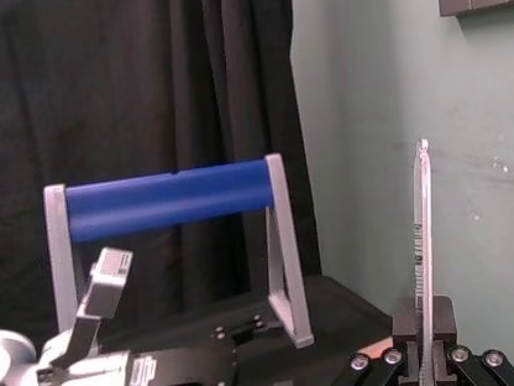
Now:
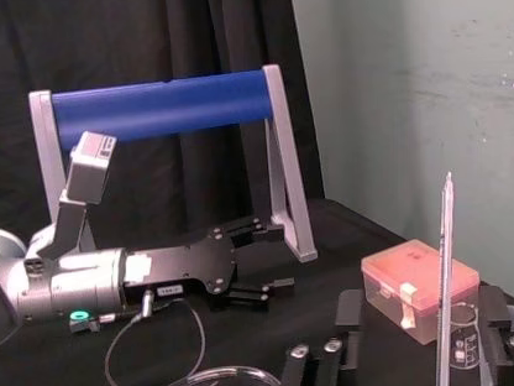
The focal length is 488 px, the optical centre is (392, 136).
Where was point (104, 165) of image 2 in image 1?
[121, 282]
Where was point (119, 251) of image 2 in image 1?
[126, 355]
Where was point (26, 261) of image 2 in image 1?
[38, 371]
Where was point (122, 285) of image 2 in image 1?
out of view
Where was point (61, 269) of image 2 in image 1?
[69, 375]
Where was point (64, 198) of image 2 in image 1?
[81, 313]
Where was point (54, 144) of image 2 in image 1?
[66, 237]
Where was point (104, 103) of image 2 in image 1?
[114, 196]
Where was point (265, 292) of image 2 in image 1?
out of view
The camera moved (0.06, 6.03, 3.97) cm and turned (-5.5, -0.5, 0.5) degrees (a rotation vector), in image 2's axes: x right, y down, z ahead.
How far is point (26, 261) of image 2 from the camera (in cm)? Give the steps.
Same point in image 1: (38, 371)
Lens distortion: too large to triangulate
Depth by eye ≈ 38.9 cm
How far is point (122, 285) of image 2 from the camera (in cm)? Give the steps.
Same point in image 1: out of view, so can't triangulate
Depth by eye ≈ 42.5 cm
